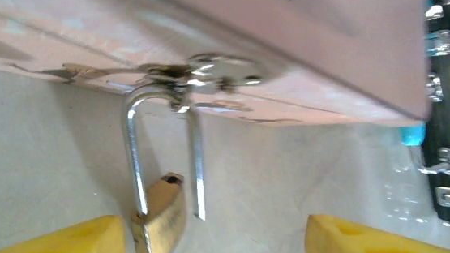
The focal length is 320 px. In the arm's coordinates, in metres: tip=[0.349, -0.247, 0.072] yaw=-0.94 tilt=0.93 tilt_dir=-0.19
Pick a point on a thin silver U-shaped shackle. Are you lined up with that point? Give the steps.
Thin silver U-shaped shackle: at (150, 91)
Spot straight below the gripper: (150, 216)
Error right in the image ≈ -0.019 m
Error up in the image ≈ 0.040 m
Image right, in the arm's axes = (cos(yaw), sin(yaw)) = (cos(-0.94), sin(-0.94)) = (0.590, -0.808)
Image up, in the arm's axes = (-sin(yaw), cos(yaw)) = (0.808, 0.590)
Move = error right × image right + error up × image up = -0.019 × (0.590, -0.808) + 0.040 × (0.808, 0.590) = (0.021, 0.039) m
Goal = tip + move = (0.349, -0.247) + (0.021, 0.039) = (0.370, -0.208) m
Length of the move = √(0.021² + 0.039²) = 0.044 m
Lined up (within 0.02 m)? 0.044 ≥ 0.02, so no
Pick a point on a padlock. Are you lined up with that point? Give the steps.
Padlock: at (160, 216)
Spot straight below the gripper: (150, 216)
Error right in the image ≈ 0.004 m
Error up in the image ≈ -0.001 m
Image right, in the arm's axes = (cos(yaw), sin(yaw)) = (cos(-0.94), sin(-0.94)) = (0.590, -0.808)
Image up, in the arm's axes = (-sin(yaw), cos(yaw)) = (0.808, 0.590)
Move = error right × image right + error up × image up = 0.004 × (0.590, -0.808) + (-0.001) × (0.808, 0.590) = (0.002, -0.004) m
Goal = tip + move = (0.349, -0.247) + (0.002, -0.004) = (0.351, -0.251) m
Length of the move = √(0.002² + (-0.004)²) = 0.004 m
Lined up (within 0.02 m)? 0.004 < 0.02, so yes
